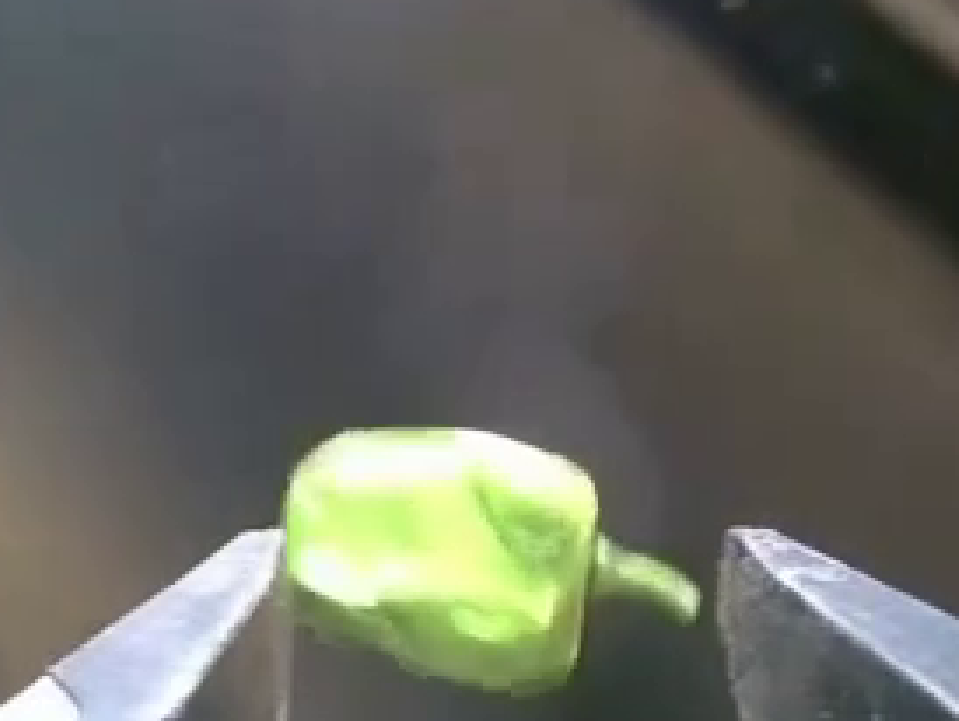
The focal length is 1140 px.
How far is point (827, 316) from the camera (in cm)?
14.8
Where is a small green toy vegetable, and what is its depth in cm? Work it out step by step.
Location: (449, 558)
Opposite edges: (449, 679), (527, 446)
Span in the image = √((527 − 449)² + (679 − 446)²) = 246 px
Real span ≈ 2.5 cm
Depth = focal length × real span ÷ span in the image = 1140 × 2.5 ÷ 246 = 11.6 cm
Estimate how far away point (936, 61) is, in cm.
14.4
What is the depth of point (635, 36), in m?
0.163
